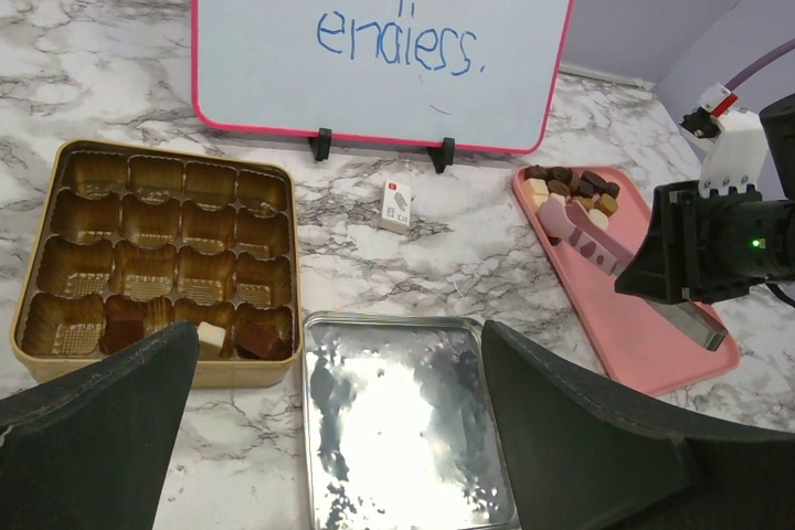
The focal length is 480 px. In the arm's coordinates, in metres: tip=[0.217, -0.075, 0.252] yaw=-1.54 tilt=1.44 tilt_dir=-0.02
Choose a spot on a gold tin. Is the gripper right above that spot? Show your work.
Gold tin: pixel (166, 243)
Spot straight below the gripper: (241, 469)
Gap right in the picture ≈ -0.084 m
Gap up in the picture ≈ 0.166 m
Picture right, in the arm's axes = (cos(yaw), sin(yaw)) = (cos(-1.54), sin(-1.54)) = (0.031, -1.000)
Picture up, in the arm's axes = (-sin(yaw), cos(yaw)) = (1.000, 0.031)
Move = gap right × picture right + gap up × picture up = -0.084 × (0.031, -1.000) + 0.166 × (1.000, 0.031) = (0.163, 0.089) m
New position = tip + move = (0.217, -0.075) + (0.163, 0.089) = (0.380, 0.014) m
Distance to move = √(0.163² + 0.089²) = 0.186 m
Lined up (within 0.02 m)? 0.186 ≥ 0.02, so no
